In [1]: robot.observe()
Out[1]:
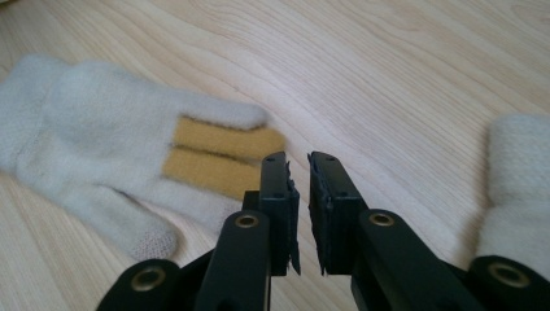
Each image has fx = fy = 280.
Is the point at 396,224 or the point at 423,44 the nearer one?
The point at 396,224.
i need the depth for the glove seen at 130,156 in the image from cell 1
Roughly 173 mm.
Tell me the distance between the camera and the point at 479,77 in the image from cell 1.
Roughly 180 mm.
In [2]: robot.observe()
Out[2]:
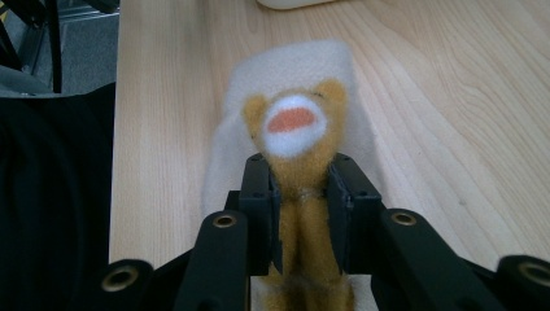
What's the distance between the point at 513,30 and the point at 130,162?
Roughly 327 mm.
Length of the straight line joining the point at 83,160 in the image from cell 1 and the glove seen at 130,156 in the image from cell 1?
Roughly 31 mm.
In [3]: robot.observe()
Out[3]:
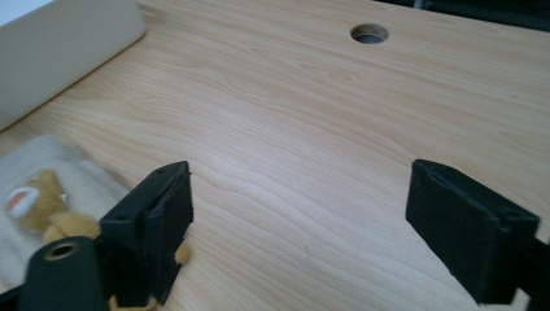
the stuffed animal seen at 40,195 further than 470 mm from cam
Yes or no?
No.
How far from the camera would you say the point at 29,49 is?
Roughly 314 mm.
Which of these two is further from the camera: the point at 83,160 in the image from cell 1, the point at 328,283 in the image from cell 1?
The point at 83,160 in the image from cell 1.
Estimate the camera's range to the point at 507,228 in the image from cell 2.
Roughly 174 mm.
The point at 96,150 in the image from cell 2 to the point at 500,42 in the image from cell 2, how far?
Roughly 369 mm.
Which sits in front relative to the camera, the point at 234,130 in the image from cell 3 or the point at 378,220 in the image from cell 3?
The point at 378,220 in the image from cell 3.
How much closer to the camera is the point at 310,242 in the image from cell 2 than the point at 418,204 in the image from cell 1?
68 mm.
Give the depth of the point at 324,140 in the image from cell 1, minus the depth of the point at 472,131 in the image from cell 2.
-28 mm.
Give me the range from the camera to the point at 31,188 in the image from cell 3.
Roughly 203 mm.
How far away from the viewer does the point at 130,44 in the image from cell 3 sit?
Roughly 415 mm.
